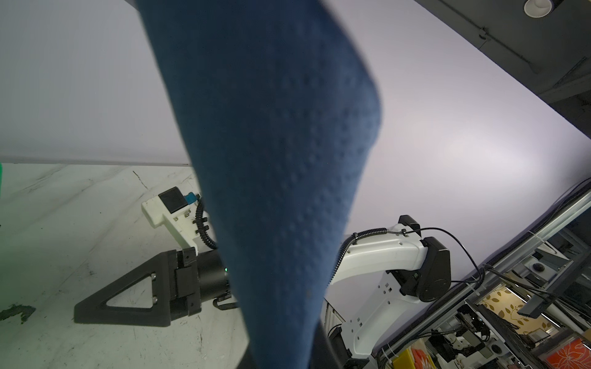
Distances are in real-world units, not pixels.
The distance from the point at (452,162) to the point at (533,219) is 0.29 meters.
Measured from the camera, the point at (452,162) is 0.70 meters away.
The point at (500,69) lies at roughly 0.65 meters from the camera.
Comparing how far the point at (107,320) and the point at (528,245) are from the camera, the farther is the point at (528,245).
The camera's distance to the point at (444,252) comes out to 0.33 meters.
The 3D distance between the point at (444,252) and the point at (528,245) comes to 0.60 meters.
